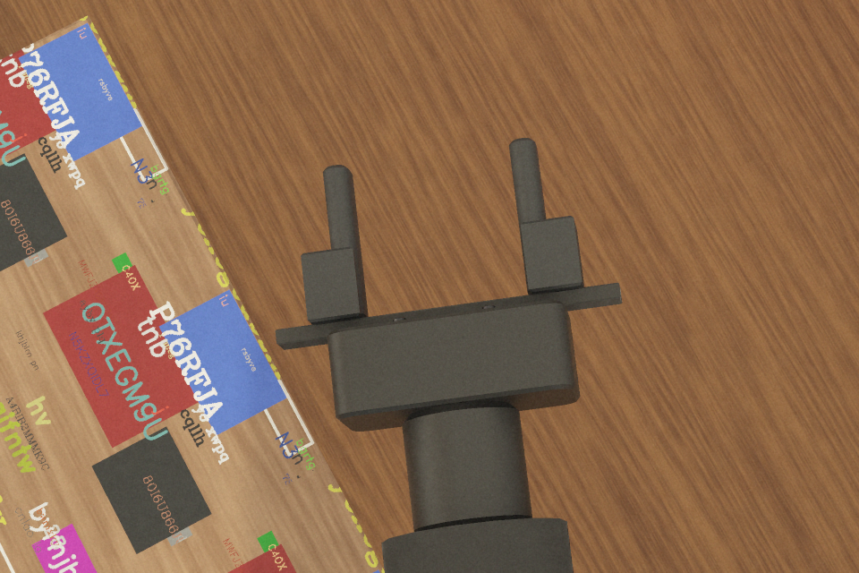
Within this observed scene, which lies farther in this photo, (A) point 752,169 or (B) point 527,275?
(A) point 752,169

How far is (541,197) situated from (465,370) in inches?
3.00

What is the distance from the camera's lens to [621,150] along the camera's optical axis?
2.053m

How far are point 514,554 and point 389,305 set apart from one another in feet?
4.048

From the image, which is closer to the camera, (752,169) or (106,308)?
(106,308)

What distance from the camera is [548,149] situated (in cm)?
205.3

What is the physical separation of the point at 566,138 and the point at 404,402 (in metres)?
1.258

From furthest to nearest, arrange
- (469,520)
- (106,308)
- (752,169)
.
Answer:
(752,169) > (106,308) > (469,520)

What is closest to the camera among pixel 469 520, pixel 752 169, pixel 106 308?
pixel 469 520

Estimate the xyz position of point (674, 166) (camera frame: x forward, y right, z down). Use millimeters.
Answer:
(2050, 228, -111)

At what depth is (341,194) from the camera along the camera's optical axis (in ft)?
2.790

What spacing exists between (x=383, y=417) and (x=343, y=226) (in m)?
0.076

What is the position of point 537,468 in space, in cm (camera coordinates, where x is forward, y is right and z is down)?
(199.5, 9.8, 16.5)

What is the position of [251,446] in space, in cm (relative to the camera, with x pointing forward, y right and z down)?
(110.1, -8.9, 8.0)

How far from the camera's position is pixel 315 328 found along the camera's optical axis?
2.771 feet

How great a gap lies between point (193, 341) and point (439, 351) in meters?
0.316

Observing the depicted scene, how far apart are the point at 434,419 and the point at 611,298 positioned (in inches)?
3.23

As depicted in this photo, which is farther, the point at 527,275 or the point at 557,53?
the point at 557,53

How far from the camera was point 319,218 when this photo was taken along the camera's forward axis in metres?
2.041

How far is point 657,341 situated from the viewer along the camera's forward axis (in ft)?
6.620

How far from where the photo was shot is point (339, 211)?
849 millimetres

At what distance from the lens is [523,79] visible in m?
2.066

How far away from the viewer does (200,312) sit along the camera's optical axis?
111.4cm
